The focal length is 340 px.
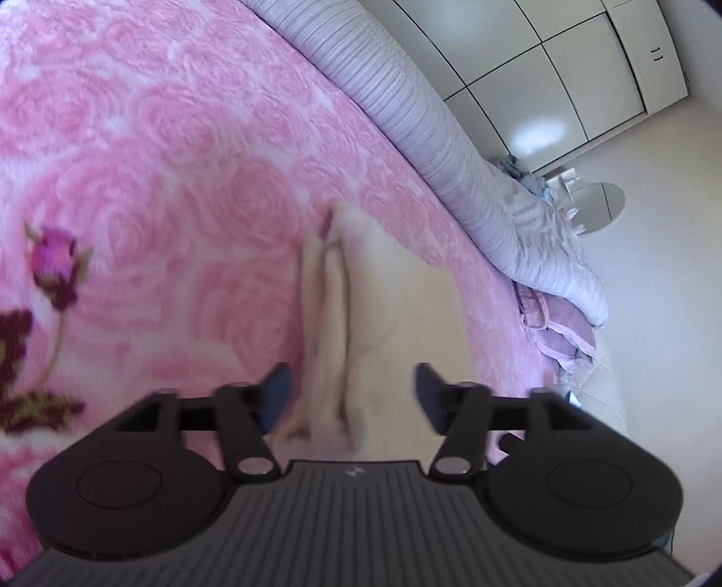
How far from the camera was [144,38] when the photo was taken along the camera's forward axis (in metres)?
0.235

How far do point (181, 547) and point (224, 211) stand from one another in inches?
9.82

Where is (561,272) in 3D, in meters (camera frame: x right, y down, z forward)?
(0.674, -0.051, 0.941)

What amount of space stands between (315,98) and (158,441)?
1.838 feet

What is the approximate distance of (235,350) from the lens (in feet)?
0.670

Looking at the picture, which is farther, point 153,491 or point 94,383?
point 94,383

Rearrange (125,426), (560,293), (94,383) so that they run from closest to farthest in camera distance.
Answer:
(125,426) → (94,383) → (560,293)

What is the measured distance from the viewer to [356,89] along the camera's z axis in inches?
23.24

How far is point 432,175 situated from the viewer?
0.722m

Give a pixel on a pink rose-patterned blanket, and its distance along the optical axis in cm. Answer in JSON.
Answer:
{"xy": [158, 158], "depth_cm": 21.2}

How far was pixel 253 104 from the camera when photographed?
1.161 ft

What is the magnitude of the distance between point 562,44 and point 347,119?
202.2 cm

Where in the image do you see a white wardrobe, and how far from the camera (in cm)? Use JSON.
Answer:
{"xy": [587, 68], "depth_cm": 147.0}

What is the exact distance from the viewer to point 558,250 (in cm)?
100.4

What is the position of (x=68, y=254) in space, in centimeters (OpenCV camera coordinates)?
(-15.4, -1.8, 13.3)

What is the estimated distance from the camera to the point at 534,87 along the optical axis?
1.678 m

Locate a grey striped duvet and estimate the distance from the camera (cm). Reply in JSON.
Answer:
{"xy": [429, 118], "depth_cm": 65.9}

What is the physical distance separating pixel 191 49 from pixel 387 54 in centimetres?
46.3

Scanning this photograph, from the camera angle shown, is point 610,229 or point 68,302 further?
point 610,229

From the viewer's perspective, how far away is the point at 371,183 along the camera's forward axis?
51.7 centimetres

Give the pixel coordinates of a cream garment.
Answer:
(361, 316)
